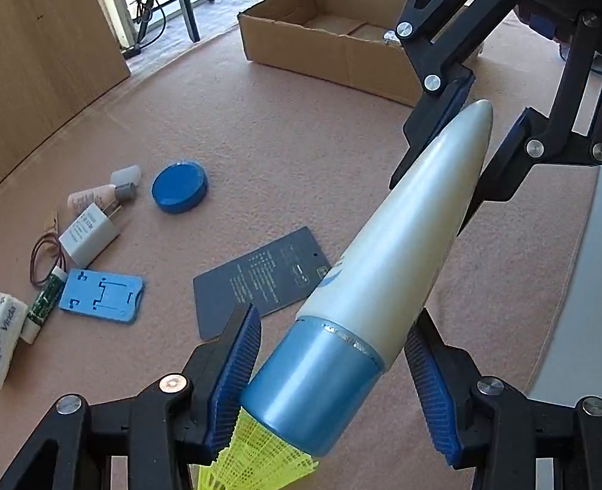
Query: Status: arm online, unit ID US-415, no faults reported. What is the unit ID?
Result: The unit ID is US-415.
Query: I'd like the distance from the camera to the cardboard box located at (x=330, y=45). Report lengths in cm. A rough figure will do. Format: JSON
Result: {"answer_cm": 33}
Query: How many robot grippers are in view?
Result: There are two robot grippers in view.
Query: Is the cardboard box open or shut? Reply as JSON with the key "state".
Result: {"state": "open"}
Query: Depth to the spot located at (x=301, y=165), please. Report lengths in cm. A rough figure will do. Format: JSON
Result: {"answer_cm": 31}
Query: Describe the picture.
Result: Black gripper fingers surround a white tube with a shiny blue end, above a brownish-pink surface scattered with small items.
